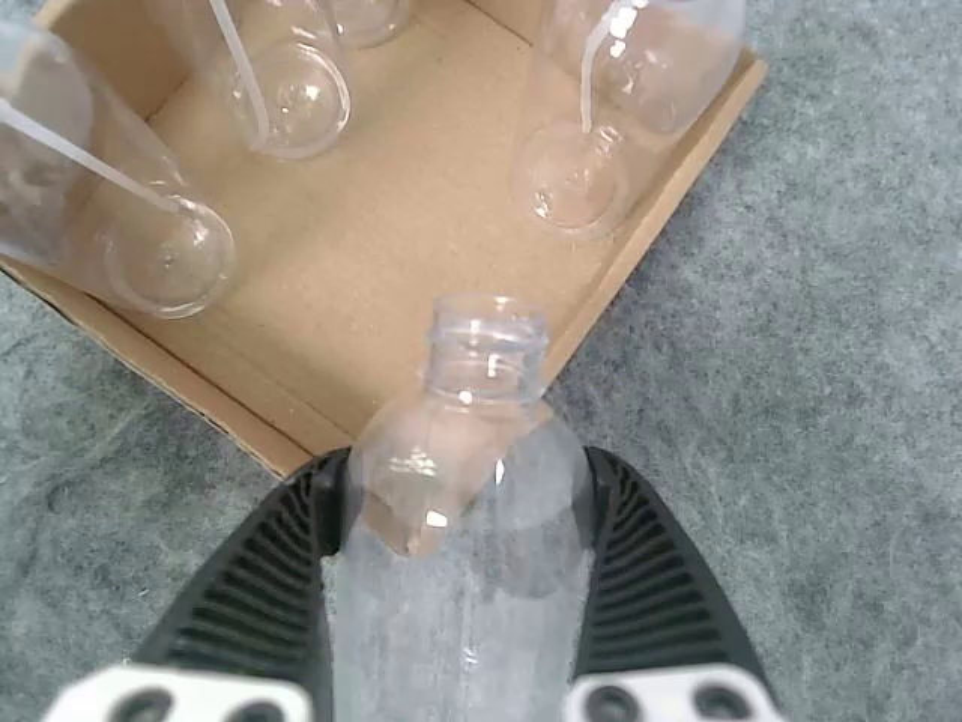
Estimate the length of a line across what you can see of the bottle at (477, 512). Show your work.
Physical span: about 4.4 cm
Edge pixels: (347, 502), (591, 522)
Apparent span = sqrt((591 - 347)^2 + (522 - 502)^2) = 245 px
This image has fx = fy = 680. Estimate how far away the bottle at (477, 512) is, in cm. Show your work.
Distance from the camera = focal length * physical span / apparent span = 680 * 4.4 / 245 = 12.2 cm
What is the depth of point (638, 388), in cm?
21.9
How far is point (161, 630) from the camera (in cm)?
8.4
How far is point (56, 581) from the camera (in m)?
0.199
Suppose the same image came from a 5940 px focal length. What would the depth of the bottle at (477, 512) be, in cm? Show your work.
Distance from the camera = focal length * physical span / apparent span = 5940 * 4.4 / 245 = 106.7 cm
